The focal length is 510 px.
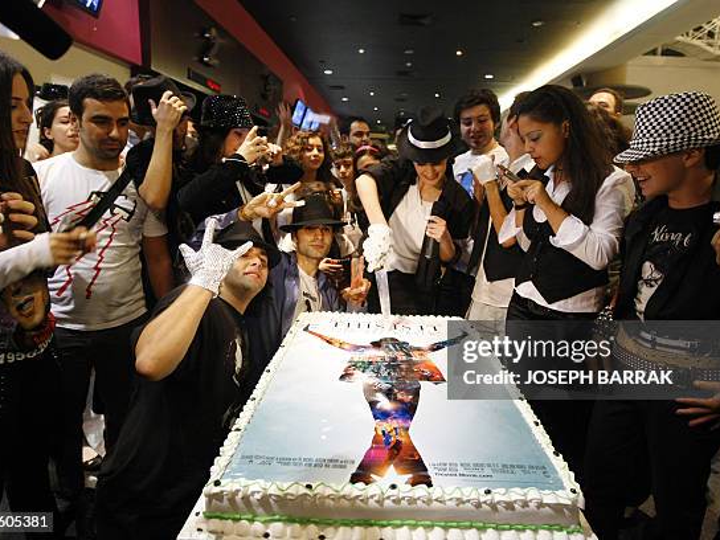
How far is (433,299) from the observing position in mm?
2372

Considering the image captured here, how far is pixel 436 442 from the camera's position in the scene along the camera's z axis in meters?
1.05

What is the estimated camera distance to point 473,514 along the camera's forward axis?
895 mm

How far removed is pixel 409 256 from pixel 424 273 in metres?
0.14

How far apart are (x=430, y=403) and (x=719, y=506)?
5.76ft

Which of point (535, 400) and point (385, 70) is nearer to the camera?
point (535, 400)

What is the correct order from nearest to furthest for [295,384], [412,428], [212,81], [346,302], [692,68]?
1. [412,428]
2. [295,384]
3. [346,302]
4. [212,81]
5. [692,68]

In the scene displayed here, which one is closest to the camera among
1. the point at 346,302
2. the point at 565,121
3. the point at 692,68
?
the point at 565,121

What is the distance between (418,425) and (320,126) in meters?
2.47

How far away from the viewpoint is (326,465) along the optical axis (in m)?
0.97

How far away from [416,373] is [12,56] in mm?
1068

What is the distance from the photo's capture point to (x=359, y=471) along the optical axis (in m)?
0.96

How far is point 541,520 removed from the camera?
0.90m

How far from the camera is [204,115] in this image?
192 centimetres

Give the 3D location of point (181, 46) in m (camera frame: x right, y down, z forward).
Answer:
(-1.40, -1.76, 4.07)

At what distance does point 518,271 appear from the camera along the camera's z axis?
1.88 metres

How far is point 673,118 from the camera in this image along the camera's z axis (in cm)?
134

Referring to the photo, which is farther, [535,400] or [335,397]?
[535,400]

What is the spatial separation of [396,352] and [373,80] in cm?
858

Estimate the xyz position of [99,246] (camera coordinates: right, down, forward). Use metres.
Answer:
(-0.75, -0.07, 1.51)

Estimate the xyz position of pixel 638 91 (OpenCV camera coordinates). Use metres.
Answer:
(2.79, -1.78, 5.05)

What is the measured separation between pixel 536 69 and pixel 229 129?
7.80m

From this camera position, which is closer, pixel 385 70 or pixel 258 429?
pixel 258 429
